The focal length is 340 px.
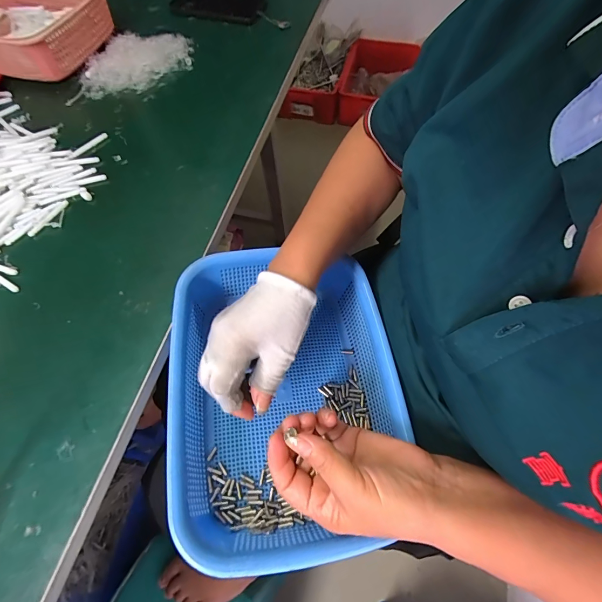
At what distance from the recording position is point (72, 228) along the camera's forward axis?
0.415 m

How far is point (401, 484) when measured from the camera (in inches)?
9.33

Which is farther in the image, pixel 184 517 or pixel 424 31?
pixel 424 31

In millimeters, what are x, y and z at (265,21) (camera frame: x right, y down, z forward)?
(-61, -473, 580)

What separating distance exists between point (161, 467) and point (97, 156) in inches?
15.77

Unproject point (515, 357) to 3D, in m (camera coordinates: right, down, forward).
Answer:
(0.109, 0.029, 0.175)

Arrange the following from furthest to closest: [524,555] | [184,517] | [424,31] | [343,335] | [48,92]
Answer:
[424,31] → [48,92] → [343,335] → [184,517] → [524,555]

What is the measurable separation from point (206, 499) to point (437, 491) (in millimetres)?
208

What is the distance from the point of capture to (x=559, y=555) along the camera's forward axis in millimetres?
229

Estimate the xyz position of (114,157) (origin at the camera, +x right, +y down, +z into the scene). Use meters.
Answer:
(-0.247, -0.189, 0.453)

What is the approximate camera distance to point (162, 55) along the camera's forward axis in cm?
52.9

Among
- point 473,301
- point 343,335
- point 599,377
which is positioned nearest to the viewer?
point 599,377

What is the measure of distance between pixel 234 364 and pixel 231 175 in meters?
0.275

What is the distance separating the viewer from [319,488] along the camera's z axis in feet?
0.867

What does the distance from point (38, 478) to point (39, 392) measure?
0.256 feet

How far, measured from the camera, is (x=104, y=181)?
1.452 ft

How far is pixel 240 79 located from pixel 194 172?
0.189 metres

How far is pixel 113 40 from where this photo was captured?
1.742 ft

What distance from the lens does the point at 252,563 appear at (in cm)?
25.2

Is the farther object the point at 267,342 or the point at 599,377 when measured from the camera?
the point at 267,342

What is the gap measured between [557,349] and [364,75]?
5.570 feet

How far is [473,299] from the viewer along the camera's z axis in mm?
203

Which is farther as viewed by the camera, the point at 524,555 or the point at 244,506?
the point at 244,506
